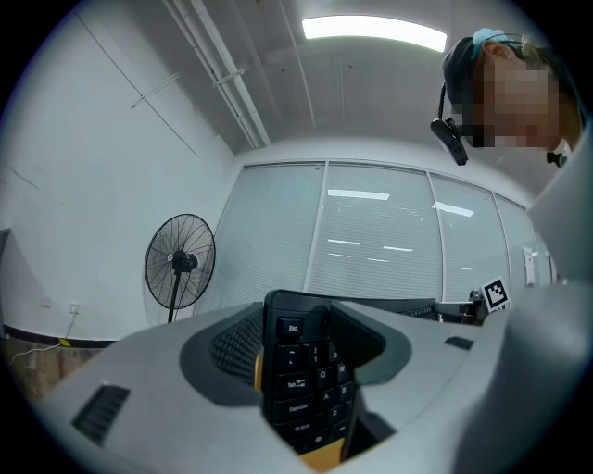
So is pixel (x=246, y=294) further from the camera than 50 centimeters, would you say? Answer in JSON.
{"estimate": true}
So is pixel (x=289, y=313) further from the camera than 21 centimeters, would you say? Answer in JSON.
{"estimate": false}
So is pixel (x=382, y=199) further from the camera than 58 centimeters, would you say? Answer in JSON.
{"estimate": true}
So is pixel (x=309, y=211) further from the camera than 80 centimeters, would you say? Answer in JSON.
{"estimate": true}
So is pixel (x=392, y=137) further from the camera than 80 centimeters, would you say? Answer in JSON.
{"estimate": true}
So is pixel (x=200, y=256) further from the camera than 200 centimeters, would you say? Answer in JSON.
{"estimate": false}
